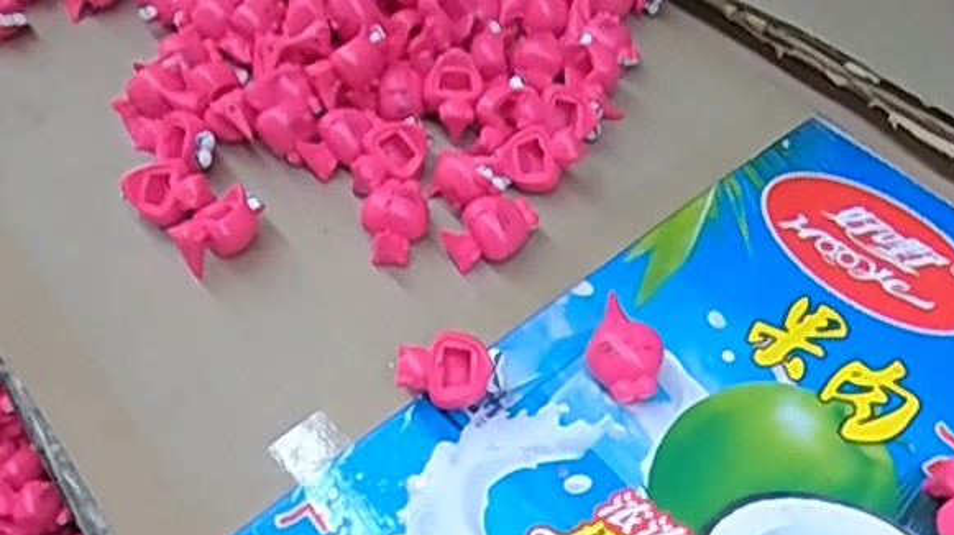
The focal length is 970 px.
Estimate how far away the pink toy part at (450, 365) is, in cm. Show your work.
Edges: (394, 369), (494, 369)
Actual size ≈ 3.4 cm
Size in the image = 494 - 394 = 100 px
Depth = focal length × actual size / size in the image = 970 × 3.4 / 100 = 33.0 cm
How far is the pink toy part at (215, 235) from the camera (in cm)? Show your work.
Edges: (182, 256), (262, 202)
Actual size ≈ 3.8 cm
Size in the image = √((262 - 182)² + (256 - 202)²) = 97 px
Depth = focal length × actual size / size in the image = 970 × 3.8 / 97 = 38.0 cm
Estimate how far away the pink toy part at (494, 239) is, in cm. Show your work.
Edges: (450, 257), (531, 206)
Actual size ≈ 3.7 cm
Size in the image = √((531 - 450)² + (257 - 206)²) = 96 px
Depth = focal length × actual size / size in the image = 970 × 3.7 / 96 = 37.4 cm
